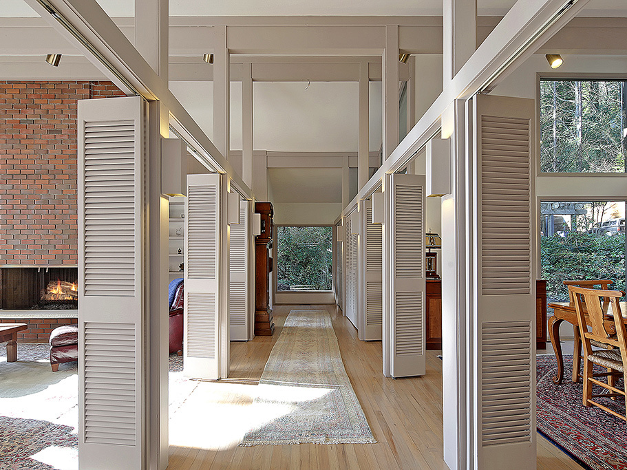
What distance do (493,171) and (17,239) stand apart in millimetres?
6988

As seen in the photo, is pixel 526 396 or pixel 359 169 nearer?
pixel 526 396

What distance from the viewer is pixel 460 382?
7.99 ft

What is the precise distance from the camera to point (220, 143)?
15.8 ft

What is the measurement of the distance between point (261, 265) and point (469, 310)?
5.40m

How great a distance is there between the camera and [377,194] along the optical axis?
16.3 ft

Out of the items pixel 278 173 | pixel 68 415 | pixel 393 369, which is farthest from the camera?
pixel 278 173

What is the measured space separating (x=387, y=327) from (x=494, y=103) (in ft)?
9.25

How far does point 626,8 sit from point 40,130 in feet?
25.1

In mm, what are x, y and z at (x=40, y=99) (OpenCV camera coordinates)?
(-4090, -2035, 6977)

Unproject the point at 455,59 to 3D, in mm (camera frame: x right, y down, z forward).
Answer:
(769, -946, 2503)

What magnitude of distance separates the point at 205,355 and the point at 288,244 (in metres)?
8.35

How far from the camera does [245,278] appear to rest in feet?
22.5

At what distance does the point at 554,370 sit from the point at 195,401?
3563mm

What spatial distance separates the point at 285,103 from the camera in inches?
350

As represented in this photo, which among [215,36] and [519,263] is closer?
[519,263]

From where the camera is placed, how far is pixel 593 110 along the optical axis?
7.12 m

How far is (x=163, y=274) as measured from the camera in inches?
101

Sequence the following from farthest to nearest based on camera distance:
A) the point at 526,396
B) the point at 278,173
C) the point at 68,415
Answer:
1. the point at 278,173
2. the point at 68,415
3. the point at 526,396

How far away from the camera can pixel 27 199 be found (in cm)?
693

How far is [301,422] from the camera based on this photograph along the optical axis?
10.9 feet

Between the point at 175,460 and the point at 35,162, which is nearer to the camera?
the point at 175,460

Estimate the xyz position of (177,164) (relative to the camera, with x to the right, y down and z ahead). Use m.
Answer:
(-0.76, -0.39, 2.58)
